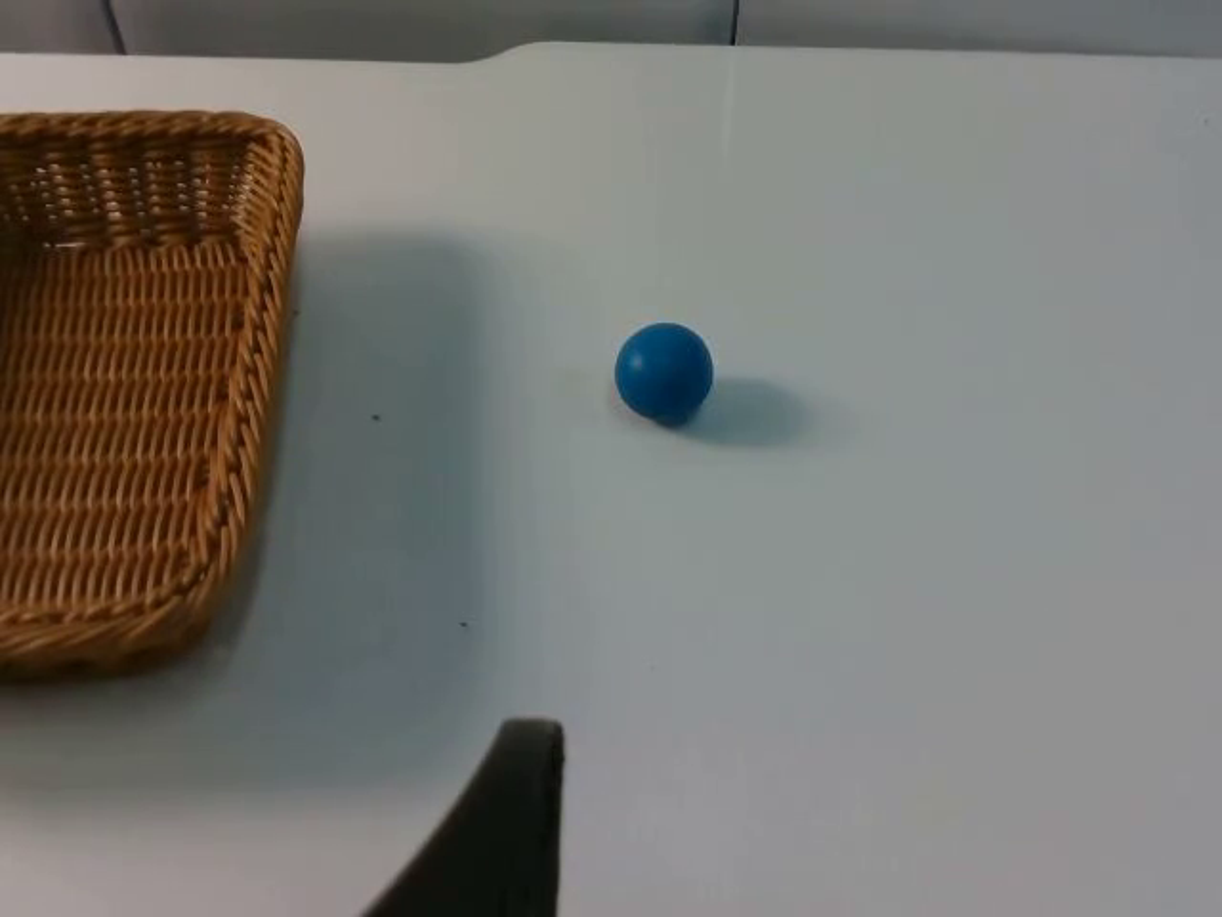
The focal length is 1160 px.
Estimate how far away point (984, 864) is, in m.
0.398
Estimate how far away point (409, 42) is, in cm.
77.7
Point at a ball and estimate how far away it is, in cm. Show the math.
Pixel: (663, 371)
Edges: (619, 349), (708, 394)
Size in pixels = √((708 - 619)² + (394 - 349)²) = 100 px
Real size ≈ 4.4 cm
Depth = focal length · real size / size in pixels = 1160 · 4.4 / 100 = 51.0 cm
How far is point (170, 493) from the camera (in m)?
0.483
